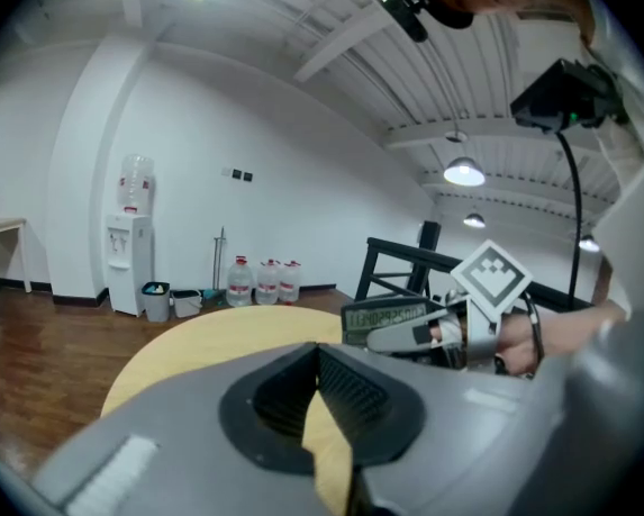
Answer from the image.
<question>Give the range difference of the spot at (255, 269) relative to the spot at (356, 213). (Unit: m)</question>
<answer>Close to -0.79 m.</answer>
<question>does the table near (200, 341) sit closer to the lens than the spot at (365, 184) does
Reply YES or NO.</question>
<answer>YES</answer>
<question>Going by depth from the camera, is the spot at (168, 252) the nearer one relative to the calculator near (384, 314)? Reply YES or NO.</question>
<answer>NO</answer>
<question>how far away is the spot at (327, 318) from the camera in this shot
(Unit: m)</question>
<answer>Depth: 0.47 m.</answer>
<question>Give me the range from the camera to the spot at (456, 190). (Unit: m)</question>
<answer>The camera is 4.02 m from the spot at (456, 190).</answer>
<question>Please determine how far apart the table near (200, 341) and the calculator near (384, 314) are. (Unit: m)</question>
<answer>roughly 0.33 m</answer>
